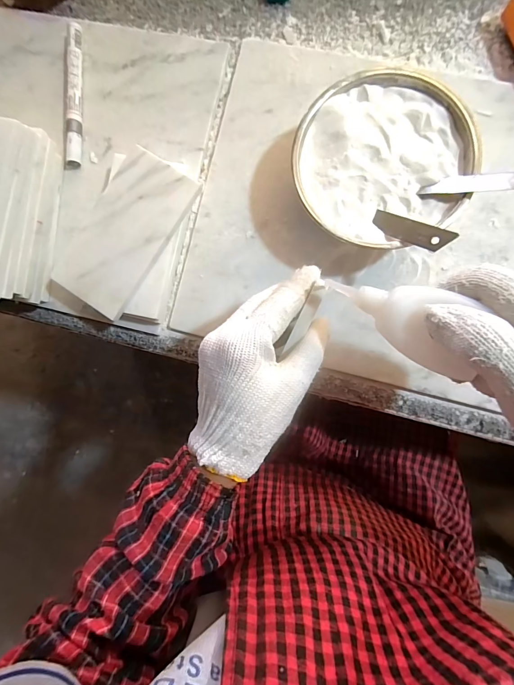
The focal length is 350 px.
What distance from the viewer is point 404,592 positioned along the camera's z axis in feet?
0.79

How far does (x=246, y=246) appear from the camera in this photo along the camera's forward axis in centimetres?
34.4

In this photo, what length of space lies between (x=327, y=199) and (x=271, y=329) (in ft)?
0.44

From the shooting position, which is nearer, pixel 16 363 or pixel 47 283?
pixel 47 283

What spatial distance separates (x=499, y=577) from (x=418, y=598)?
0.45 metres

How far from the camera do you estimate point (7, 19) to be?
376mm

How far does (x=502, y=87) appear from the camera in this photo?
33.2 centimetres

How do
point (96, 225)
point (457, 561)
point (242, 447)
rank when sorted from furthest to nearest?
point (457, 561) → point (96, 225) → point (242, 447)

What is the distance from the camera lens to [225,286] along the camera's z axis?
342 mm

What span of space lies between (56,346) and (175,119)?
1.07m

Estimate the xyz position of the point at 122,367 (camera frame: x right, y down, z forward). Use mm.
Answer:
(-453, 86, 1168)

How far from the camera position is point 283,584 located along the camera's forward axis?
8.90 inches

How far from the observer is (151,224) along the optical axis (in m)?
0.32

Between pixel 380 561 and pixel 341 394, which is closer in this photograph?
pixel 380 561

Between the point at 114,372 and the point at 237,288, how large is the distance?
0.96m

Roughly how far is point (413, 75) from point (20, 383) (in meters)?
1.38

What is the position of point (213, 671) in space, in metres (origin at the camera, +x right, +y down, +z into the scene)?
(-0.022, 0.166, 0.175)

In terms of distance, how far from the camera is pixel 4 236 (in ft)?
0.95

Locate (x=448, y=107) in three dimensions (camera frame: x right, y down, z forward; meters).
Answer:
(0.158, -0.194, 0.286)

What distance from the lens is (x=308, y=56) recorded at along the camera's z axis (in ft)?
1.14

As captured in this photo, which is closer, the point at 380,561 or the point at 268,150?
the point at 380,561

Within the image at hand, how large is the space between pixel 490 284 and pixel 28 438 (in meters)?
1.40

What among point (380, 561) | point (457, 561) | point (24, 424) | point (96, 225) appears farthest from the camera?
point (24, 424)
